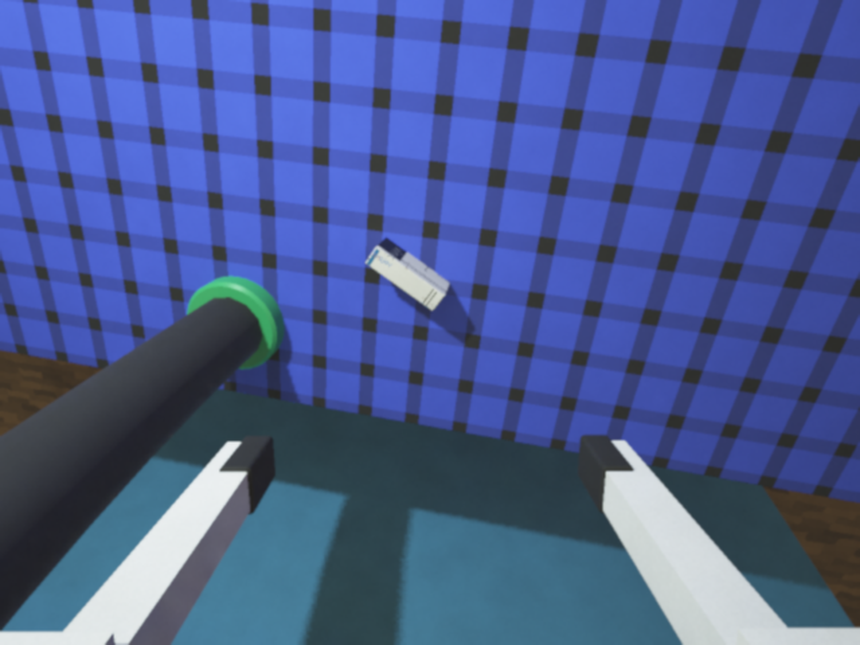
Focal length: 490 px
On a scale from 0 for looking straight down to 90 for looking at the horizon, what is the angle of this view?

25°

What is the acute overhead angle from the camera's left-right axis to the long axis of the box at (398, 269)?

35°

